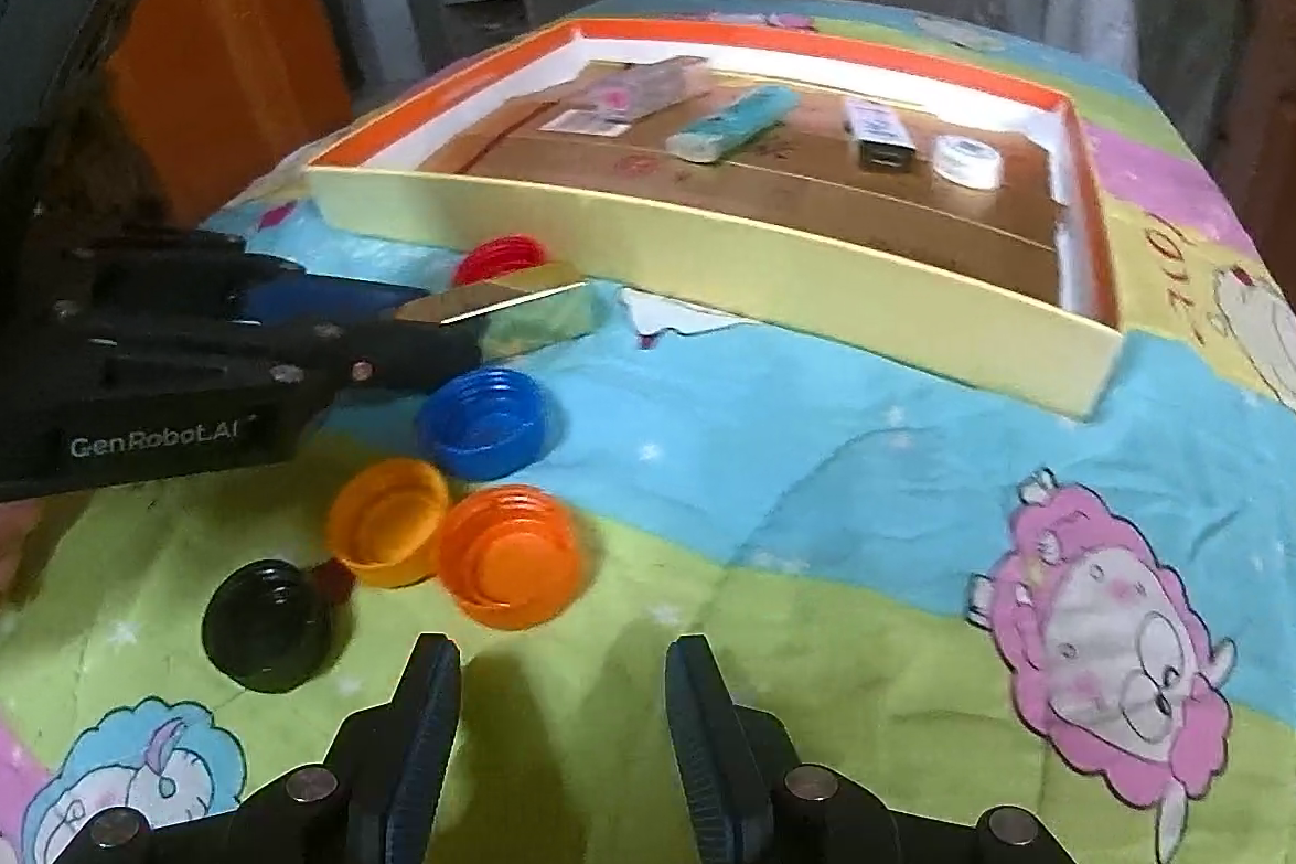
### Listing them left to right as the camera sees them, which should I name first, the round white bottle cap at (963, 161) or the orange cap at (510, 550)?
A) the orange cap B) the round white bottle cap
A

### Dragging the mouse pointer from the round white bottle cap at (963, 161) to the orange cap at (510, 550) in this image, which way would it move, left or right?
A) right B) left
B

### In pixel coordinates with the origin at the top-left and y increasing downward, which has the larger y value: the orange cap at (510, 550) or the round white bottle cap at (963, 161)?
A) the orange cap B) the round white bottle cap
A

